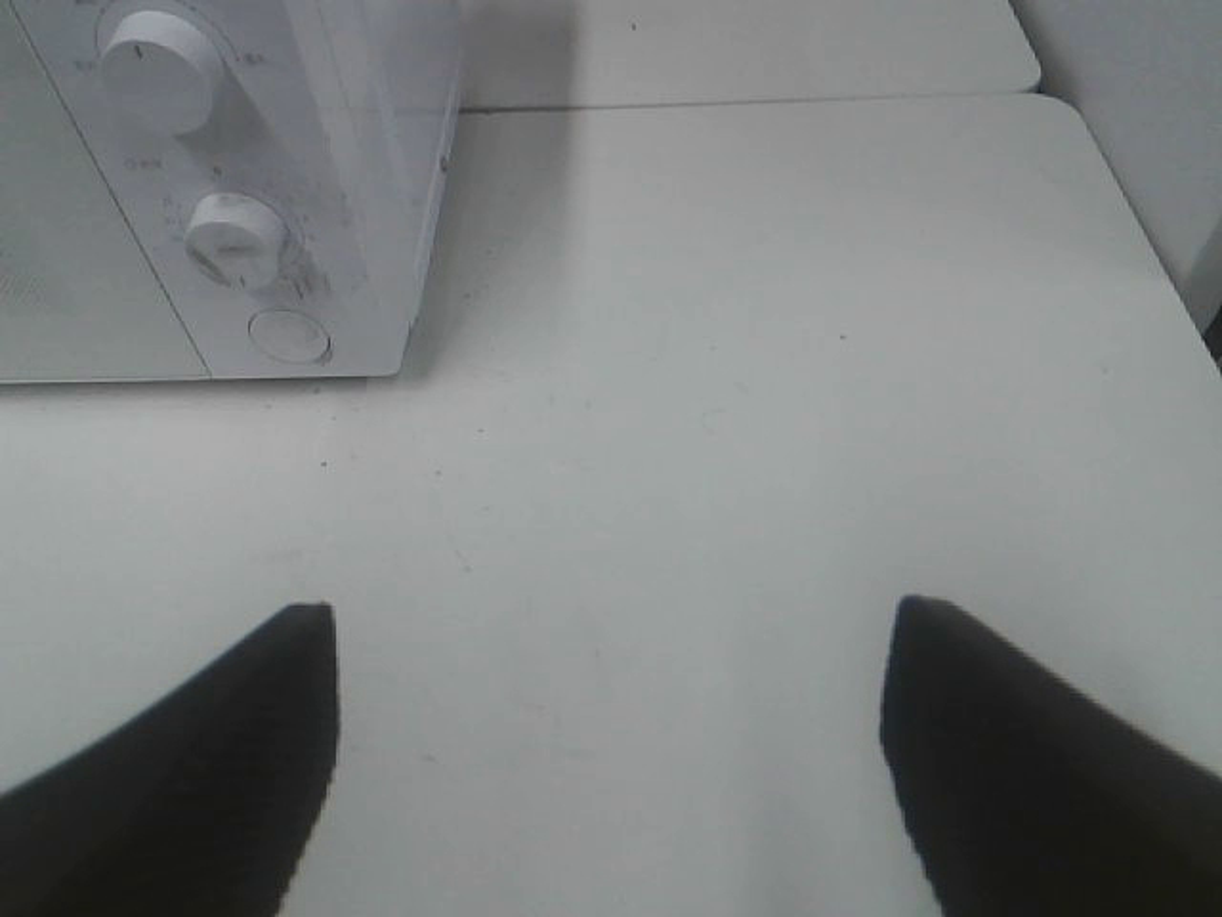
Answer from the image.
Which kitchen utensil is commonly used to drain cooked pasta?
A colander.
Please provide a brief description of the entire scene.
The photo shows a mostly bare white surface with a few small dark specks on it. A white appliance with two round knobs and a round button stands at the upper left. Two dark, blurred gripper fingers extend into view from the lower corners.
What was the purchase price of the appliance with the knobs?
The photo cannot show that.
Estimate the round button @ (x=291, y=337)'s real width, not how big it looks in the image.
about 35 millimeters
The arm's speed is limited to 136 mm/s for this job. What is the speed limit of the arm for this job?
136 mm/s
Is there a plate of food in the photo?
No, there is none.
